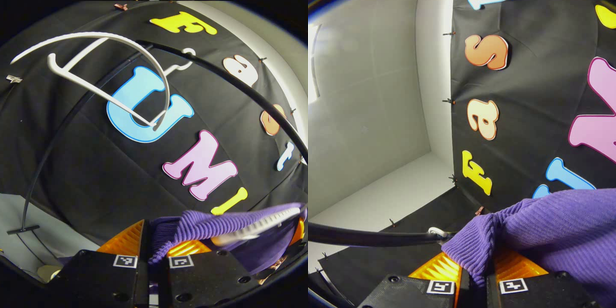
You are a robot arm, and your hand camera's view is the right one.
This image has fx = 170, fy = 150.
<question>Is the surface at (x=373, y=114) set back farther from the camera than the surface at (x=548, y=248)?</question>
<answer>Yes</answer>
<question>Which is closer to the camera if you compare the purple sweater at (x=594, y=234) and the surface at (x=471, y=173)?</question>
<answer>That would be the purple sweater at (x=594, y=234).</answer>
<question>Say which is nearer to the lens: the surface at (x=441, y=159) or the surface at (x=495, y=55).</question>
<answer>Going with the surface at (x=495, y=55).</answer>
